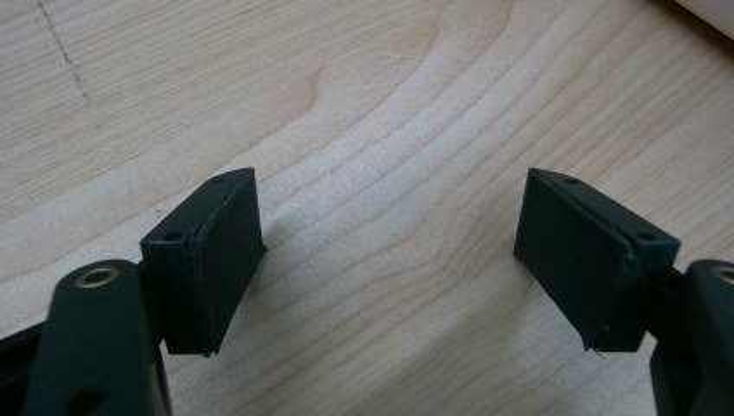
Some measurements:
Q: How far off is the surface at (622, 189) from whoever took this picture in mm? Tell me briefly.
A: Looks like 113 mm.
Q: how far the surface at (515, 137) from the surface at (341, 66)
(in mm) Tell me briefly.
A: I get 63 mm.
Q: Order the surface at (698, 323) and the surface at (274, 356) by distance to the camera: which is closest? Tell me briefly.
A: The surface at (698, 323).
